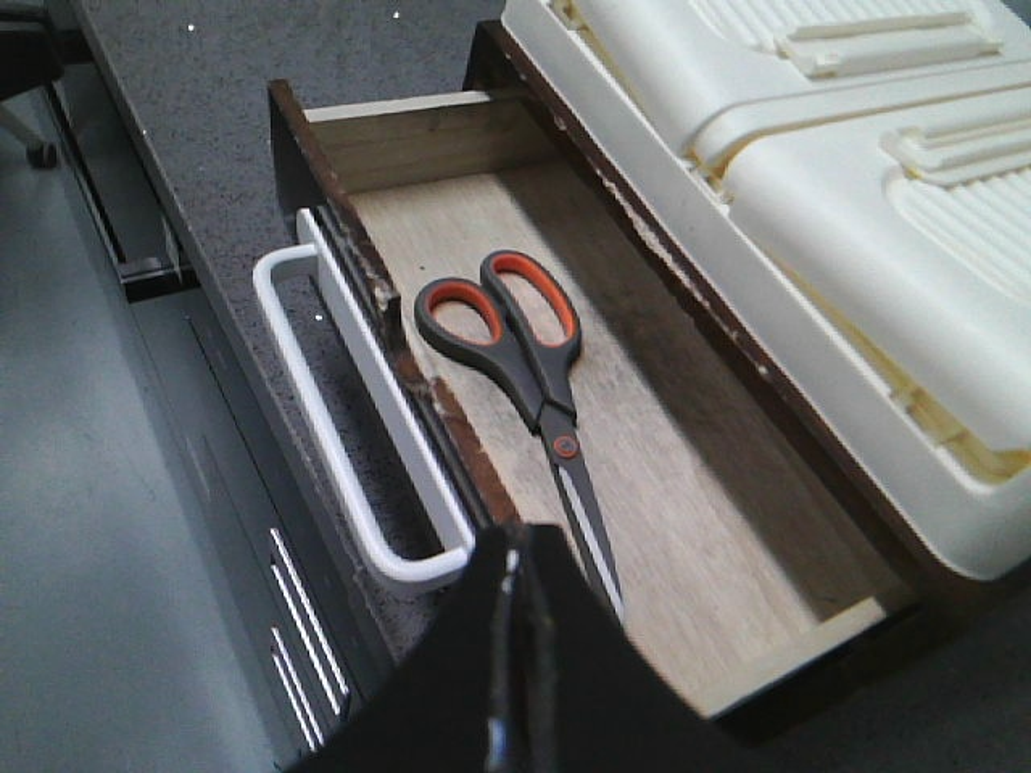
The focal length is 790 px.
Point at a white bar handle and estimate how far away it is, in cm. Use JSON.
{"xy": [406, 575], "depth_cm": 25.9}
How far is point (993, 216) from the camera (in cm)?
27.3
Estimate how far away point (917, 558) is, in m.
0.258
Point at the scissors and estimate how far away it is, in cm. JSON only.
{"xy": [527, 366], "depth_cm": 36.4}
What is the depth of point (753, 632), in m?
0.311
